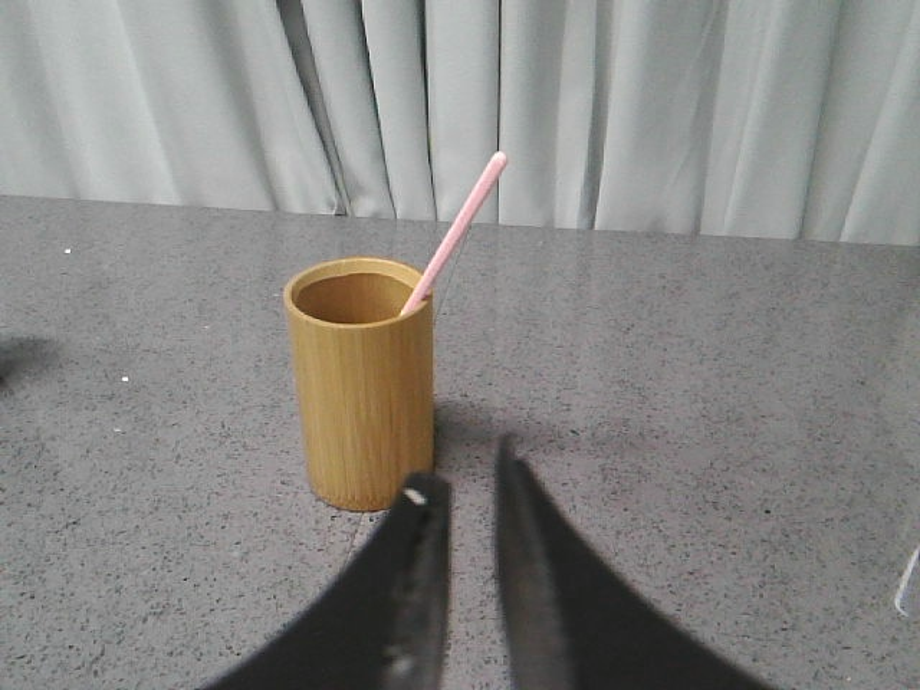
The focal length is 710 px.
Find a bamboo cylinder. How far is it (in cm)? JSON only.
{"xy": [362, 358], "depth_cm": 36.4}
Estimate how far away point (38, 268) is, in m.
0.714
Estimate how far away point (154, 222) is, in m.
0.815
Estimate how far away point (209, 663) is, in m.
0.342
